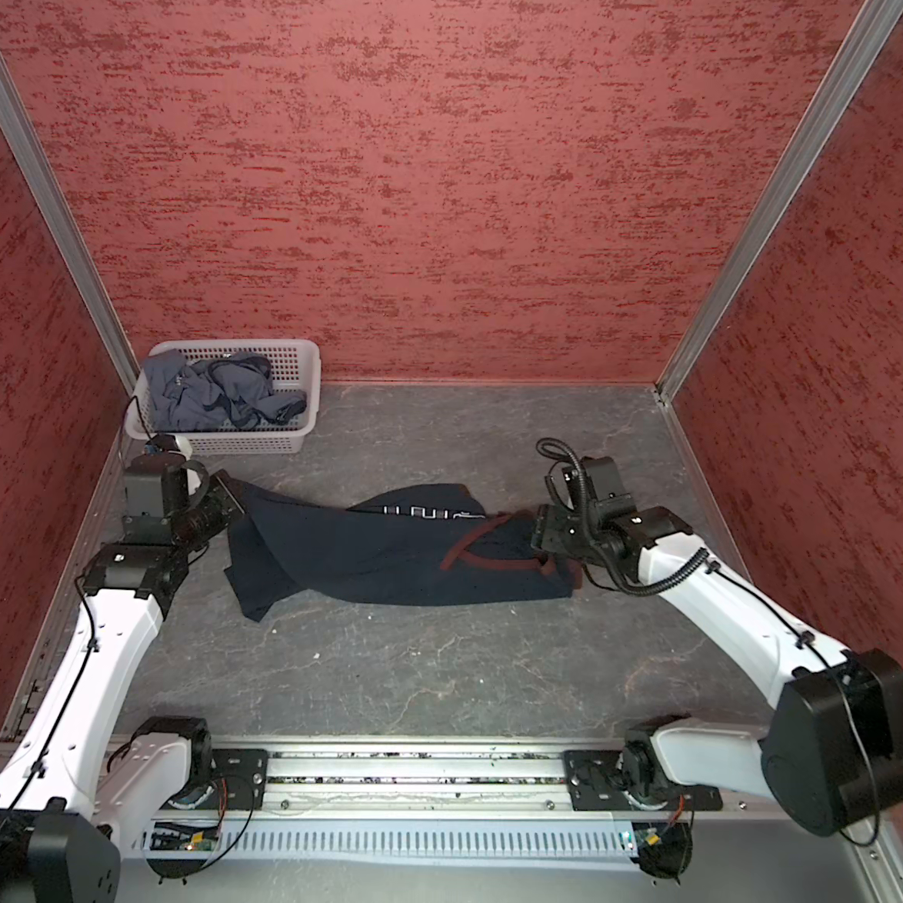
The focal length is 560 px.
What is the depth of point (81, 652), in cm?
47.4
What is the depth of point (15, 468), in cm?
86.6
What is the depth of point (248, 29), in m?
0.75
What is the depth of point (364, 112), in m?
0.83
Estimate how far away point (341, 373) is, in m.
1.26
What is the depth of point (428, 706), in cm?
81.9
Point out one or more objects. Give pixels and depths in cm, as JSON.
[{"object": "grey-blue tank top in basket", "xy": [183, 391], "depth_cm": 110.8}, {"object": "white plastic laundry basket", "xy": [295, 364], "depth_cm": 120.4}, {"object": "white slotted cable duct", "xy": [239, 841], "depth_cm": 70.8}]
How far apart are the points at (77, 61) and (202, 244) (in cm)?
30.5
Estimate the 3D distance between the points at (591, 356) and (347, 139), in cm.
67.9
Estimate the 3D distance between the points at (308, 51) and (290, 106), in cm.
7.7
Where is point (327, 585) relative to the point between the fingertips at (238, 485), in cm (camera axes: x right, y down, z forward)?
11.9, 17.4, 11.1
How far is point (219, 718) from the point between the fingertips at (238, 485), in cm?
33.7
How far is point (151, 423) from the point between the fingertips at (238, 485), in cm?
37.4
